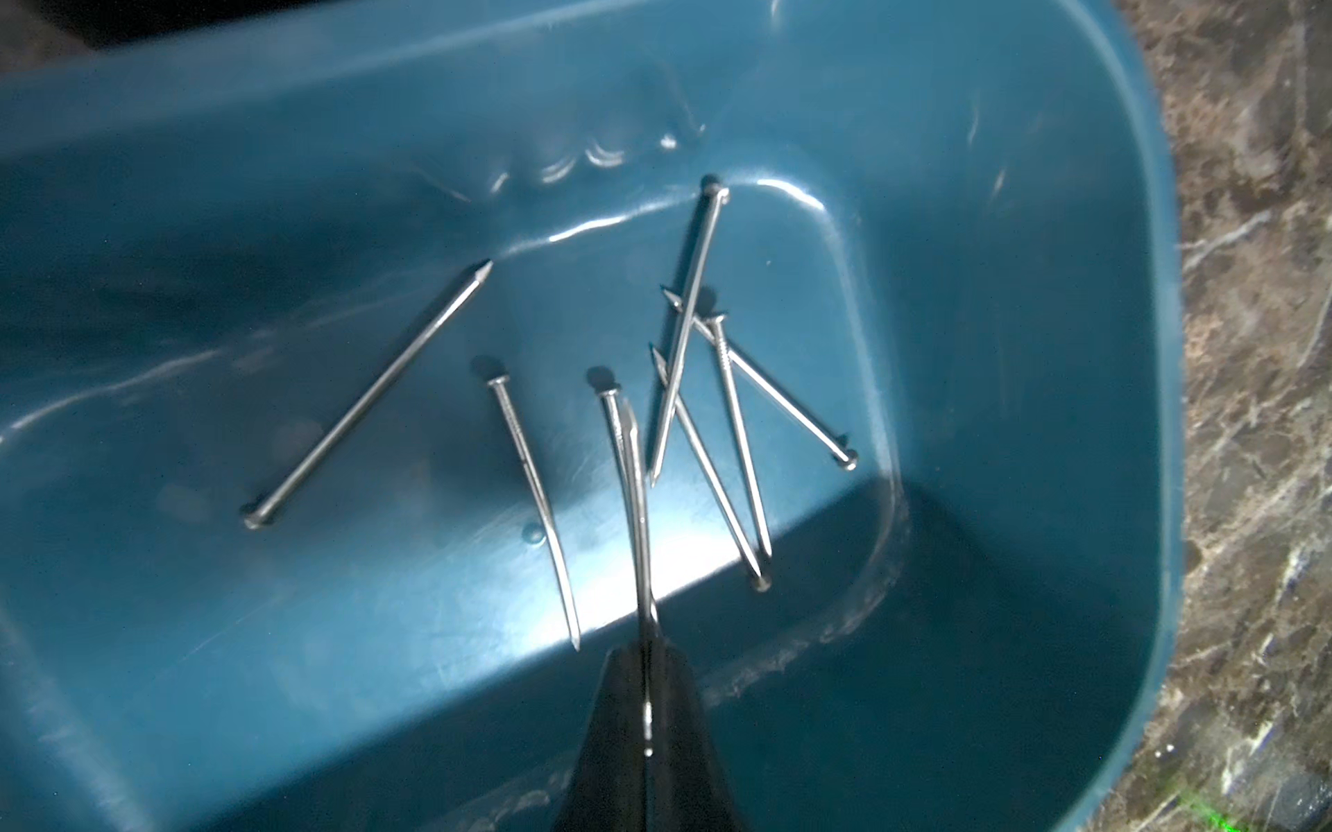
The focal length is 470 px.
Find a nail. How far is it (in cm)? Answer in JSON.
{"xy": [497, 383], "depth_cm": 11.3}
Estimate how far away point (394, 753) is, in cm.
12.3
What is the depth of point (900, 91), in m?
0.086
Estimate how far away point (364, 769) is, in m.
0.122
